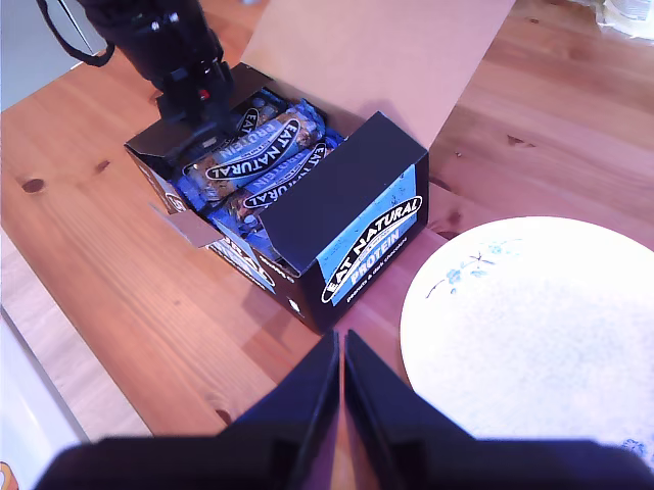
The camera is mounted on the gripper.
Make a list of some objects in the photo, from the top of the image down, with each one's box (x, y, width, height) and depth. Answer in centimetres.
- black cardboard box: [126, 63, 303, 270]; 30.8 cm
- blue protein bar: [179, 100, 146, 104]; 39.3 cm
- white plate: [401, 217, 253, 253]; 33.3 cm
- white plate: [0, 318, 85, 171]; 34.3 cm

